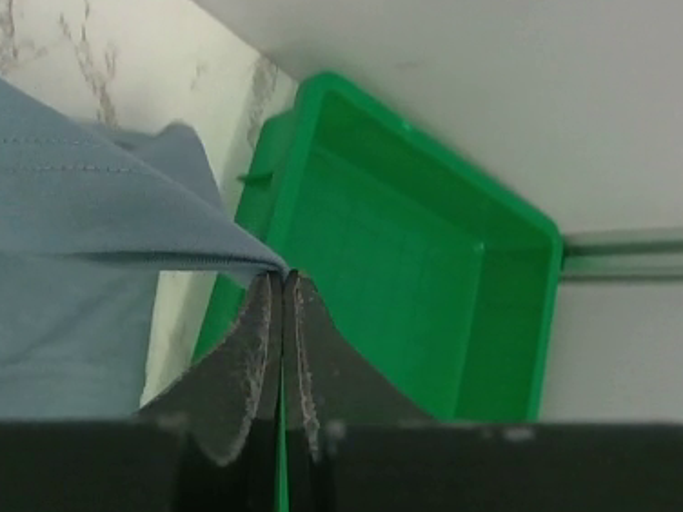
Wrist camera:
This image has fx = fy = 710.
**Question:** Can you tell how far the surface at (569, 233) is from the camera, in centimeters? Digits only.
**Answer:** 52.9

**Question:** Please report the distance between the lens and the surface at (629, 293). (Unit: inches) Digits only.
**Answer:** 19.9

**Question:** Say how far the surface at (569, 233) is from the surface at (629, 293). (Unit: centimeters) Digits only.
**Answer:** 5.8

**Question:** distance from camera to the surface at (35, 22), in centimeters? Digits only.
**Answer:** 33.2

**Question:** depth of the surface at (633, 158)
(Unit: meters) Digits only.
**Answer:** 0.412

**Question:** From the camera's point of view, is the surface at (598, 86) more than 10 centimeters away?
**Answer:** Yes

